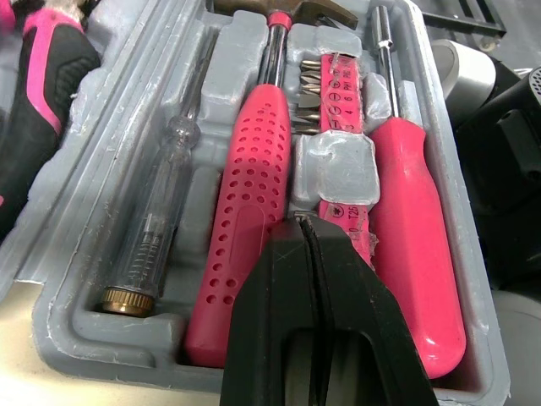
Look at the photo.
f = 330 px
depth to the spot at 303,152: 11.7 cm
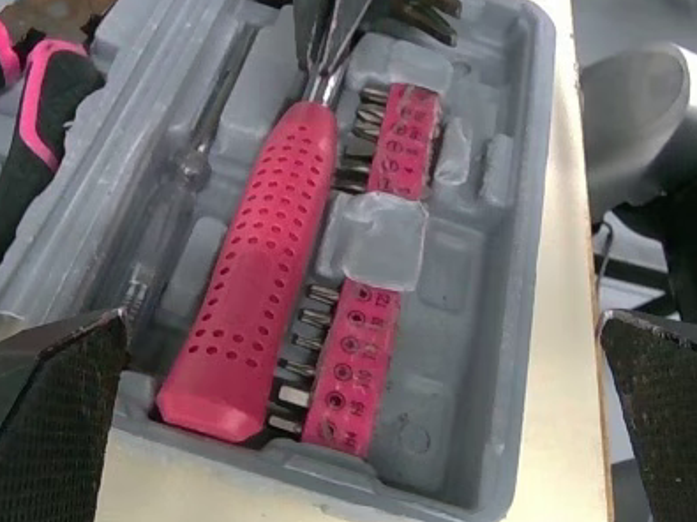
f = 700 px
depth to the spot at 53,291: 16.2 cm
